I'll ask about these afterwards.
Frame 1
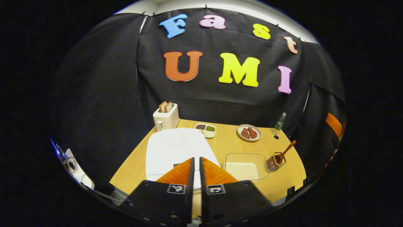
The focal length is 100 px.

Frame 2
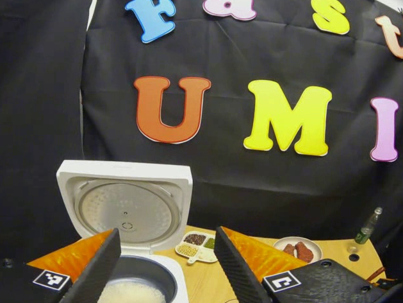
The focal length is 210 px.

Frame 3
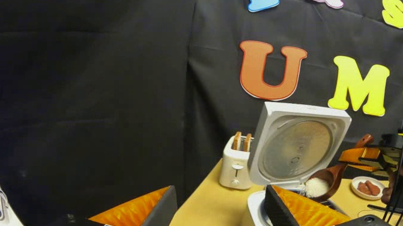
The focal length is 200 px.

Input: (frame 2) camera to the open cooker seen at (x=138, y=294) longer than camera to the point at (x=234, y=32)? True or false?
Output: false
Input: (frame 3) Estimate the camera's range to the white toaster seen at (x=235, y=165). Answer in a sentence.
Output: I'd say 58.2 cm.
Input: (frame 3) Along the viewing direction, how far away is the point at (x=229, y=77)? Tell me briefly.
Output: Estimated at 83.8 cm.
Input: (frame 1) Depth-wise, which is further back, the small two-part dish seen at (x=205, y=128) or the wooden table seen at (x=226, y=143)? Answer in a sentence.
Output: That would be the small two-part dish.
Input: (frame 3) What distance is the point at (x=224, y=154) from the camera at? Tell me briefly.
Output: 60.2 cm, roughly.
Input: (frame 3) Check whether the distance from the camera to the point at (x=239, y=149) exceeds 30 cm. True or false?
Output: true
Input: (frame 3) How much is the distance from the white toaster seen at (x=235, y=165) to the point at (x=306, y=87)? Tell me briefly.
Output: Straight line: 50.5 cm.
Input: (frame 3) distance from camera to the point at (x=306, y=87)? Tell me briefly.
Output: Somewhere near 74.6 cm.
